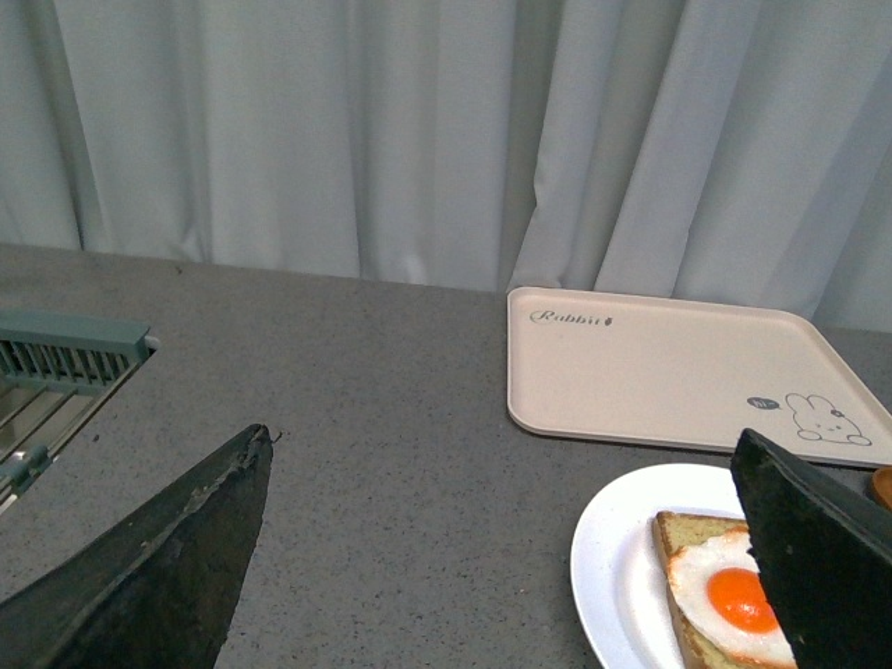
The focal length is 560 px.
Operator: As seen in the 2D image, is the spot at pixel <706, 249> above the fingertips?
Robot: Yes.
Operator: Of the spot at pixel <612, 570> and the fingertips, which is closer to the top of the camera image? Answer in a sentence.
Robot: The fingertips are nearer the top of the camera image than the spot at pixel <612, 570>.
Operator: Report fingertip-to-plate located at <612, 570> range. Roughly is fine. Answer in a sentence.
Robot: The plate located at <612, 570> is located 0.32 metres from the end effector's fingertips.
